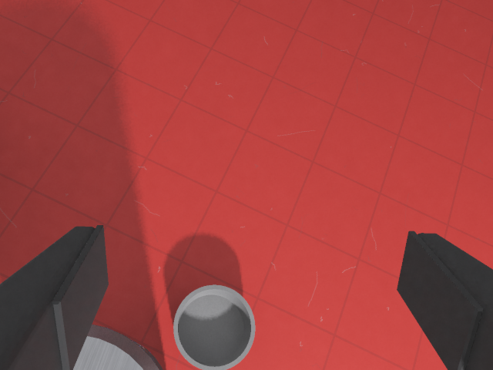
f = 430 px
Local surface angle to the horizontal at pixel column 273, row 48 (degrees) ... 0
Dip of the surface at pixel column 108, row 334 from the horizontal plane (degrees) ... 45
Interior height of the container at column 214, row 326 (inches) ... 0.6
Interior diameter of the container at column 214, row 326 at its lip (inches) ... 1.6
